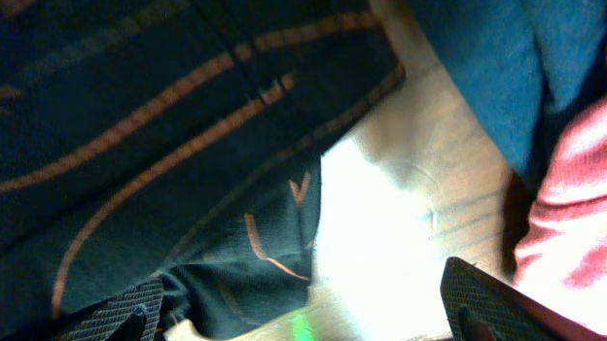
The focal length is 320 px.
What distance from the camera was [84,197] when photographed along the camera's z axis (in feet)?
0.24

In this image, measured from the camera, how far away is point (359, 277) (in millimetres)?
136

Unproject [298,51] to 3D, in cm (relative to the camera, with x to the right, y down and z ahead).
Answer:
(-0.1, -2.6, 6.8)

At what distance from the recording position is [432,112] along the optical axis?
0.09 metres

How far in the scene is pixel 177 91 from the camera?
0.212 feet

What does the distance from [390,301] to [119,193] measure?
0.14 m

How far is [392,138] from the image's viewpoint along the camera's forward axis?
9.0 cm

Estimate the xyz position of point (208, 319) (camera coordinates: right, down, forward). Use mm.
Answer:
(-37, 58, 122)

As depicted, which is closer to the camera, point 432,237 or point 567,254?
point 567,254

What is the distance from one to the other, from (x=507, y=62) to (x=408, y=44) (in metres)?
0.02

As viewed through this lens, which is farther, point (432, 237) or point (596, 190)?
point (432, 237)

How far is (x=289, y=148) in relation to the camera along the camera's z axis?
76mm

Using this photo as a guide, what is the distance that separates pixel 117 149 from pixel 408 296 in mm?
148

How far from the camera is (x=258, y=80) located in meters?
0.07

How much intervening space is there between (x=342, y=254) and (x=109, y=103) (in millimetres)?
92

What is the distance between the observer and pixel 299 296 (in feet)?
0.43

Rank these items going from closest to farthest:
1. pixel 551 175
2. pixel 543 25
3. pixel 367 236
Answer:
pixel 543 25 → pixel 551 175 → pixel 367 236

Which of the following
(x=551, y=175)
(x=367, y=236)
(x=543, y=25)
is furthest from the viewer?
(x=367, y=236)

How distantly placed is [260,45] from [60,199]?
5.9 centimetres

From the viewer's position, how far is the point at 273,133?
7.3 cm

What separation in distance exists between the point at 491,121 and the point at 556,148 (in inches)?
0.63

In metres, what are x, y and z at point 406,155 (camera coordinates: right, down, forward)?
(0.031, -0.004, 0.095)

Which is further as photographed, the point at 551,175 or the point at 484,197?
the point at 484,197
